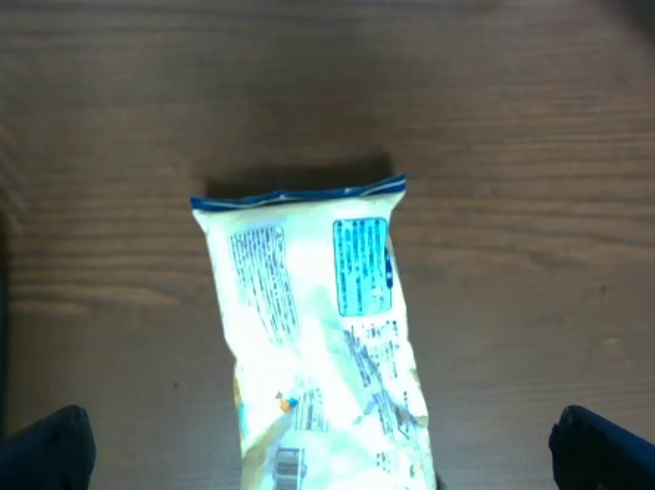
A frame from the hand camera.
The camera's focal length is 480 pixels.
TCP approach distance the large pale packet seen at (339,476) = 11.7cm
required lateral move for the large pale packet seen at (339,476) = right
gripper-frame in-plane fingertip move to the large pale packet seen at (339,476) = right 1.2cm and down 15.1cm
